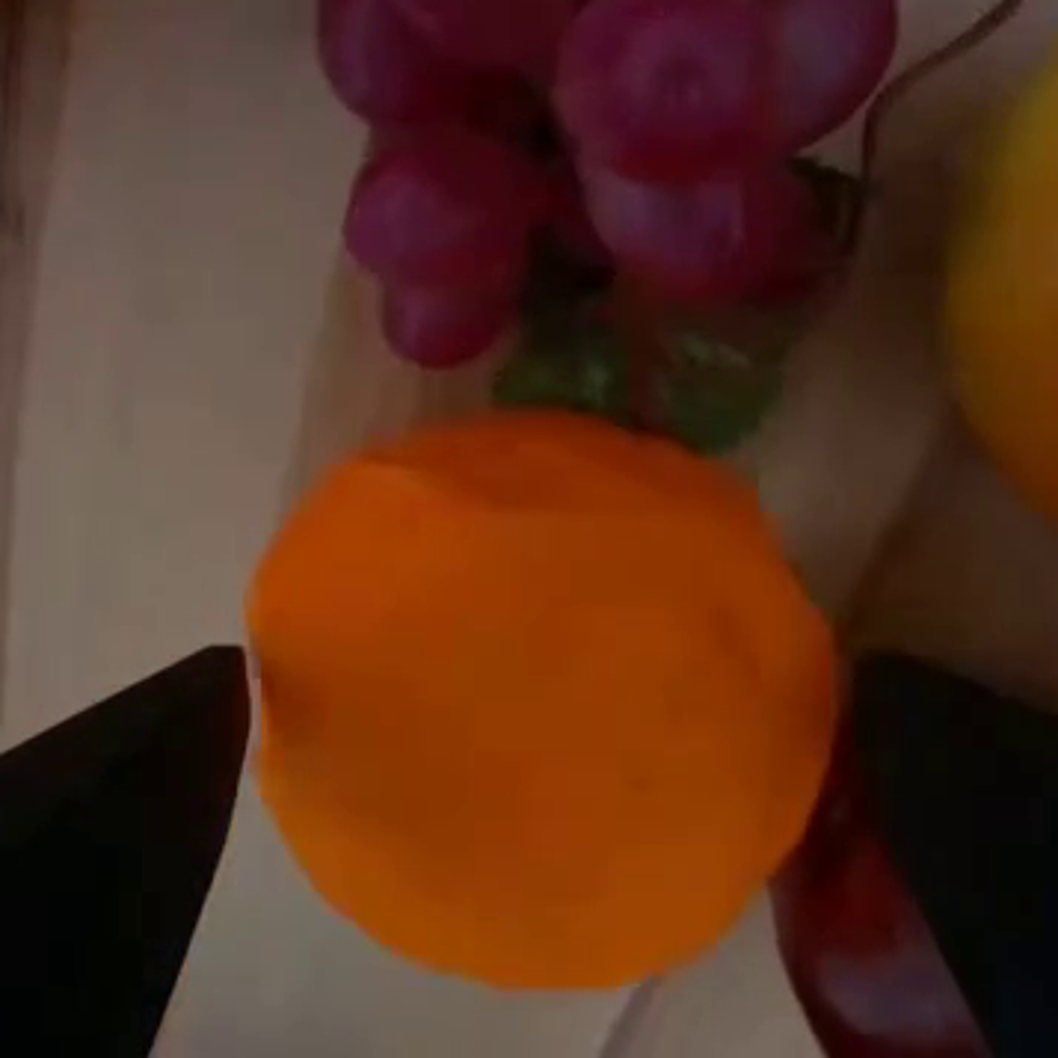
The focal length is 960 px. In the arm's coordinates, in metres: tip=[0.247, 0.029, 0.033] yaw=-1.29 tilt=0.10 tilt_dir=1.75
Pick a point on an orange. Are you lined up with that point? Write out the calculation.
Orange: pixel (543, 638)
Going straight down, the gripper lands at: (570, 701)
Offset right in the image ≈ -0.002 m
Offset up in the image ≈ 0.013 m
Image right, in the arm's axes = (cos(yaw), sin(yaw)) = (cos(-1.29), sin(-1.29)) = (0.277, -0.961)
Image up, in the arm's axes = (-sin(yaw), cos(yaw)) = (0.961, 0.277)
Move = offset right · image right + offset up · image up = -0.002 · (0.277, -0.961) + 0.013 · (0.961, 0.277) = (0.012, 0.006) m
Goal = tip + move = (0.247, 0.029) + (0.012, 0.006) = (0.259, 0.035) m
Distance to move = √(0.012² + 0.006²) = 0.013 m
Lined up (within 0.02 m)? 0.013 < 0.02, so yes
